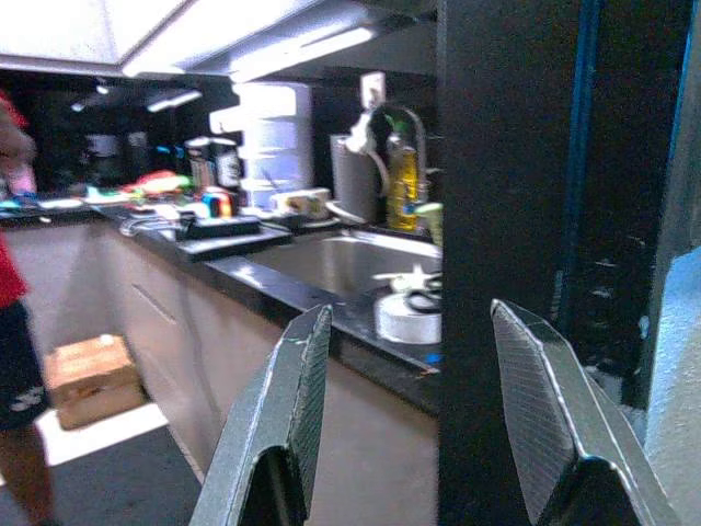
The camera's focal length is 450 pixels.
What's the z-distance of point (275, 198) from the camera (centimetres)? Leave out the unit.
111.5
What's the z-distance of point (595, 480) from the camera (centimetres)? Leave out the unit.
6.5
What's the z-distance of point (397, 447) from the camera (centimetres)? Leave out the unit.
44.6
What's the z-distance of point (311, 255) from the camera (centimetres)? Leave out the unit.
88.4
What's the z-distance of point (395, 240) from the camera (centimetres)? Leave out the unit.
91.7
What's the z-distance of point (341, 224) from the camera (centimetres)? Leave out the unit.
104.0
